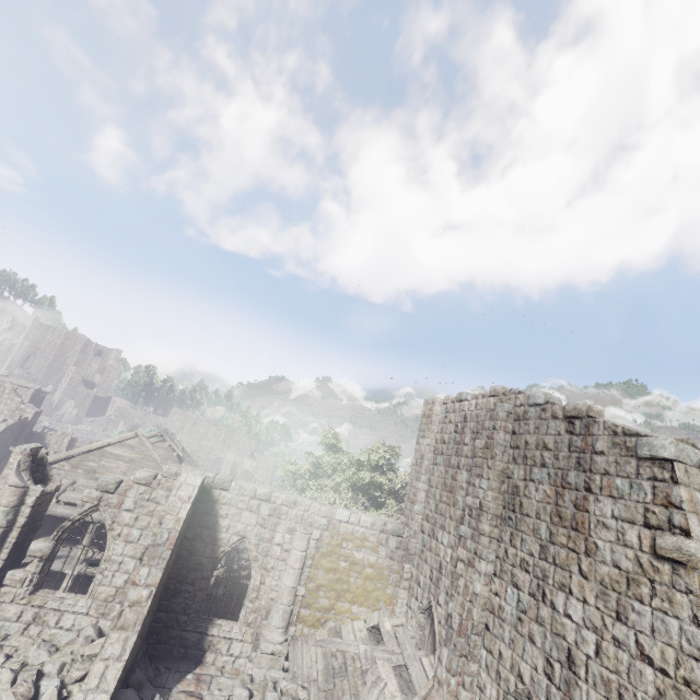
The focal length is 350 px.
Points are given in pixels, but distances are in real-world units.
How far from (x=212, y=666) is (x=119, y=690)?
11.9 ft

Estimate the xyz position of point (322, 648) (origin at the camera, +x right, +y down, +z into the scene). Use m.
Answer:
(-1.01, 10.84, 12.73)

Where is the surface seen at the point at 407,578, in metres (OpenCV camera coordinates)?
(2.43, 9.64, 14.80)

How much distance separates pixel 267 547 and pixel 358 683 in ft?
17.2

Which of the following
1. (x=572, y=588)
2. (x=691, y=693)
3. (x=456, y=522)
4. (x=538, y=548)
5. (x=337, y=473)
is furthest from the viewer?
(x=337, y=473)

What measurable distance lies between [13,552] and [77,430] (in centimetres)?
7035

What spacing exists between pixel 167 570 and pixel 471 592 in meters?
9.68

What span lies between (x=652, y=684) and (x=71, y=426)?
87.1 meters

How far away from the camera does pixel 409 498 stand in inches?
645

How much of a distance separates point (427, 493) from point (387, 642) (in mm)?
5555

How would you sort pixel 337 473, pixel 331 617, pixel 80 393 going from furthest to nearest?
1. pixel 80 393
2. pixel 337 473
3. pixel 331 617

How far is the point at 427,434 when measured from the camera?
16688mm

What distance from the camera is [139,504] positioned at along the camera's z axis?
12961 mm

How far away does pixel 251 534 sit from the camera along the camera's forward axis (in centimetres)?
1375

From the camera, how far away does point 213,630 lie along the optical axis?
12.8m

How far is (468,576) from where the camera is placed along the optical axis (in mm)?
10977

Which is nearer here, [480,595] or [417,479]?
[480,595]

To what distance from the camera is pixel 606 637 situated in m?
7.27

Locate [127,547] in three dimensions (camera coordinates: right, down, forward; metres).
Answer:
(-8.00, 7.10, 12.59)

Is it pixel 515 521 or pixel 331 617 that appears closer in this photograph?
pixel 515 521

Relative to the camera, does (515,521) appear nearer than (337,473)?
Yes

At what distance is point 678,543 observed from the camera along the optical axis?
661 cm

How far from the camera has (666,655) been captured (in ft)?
20.7
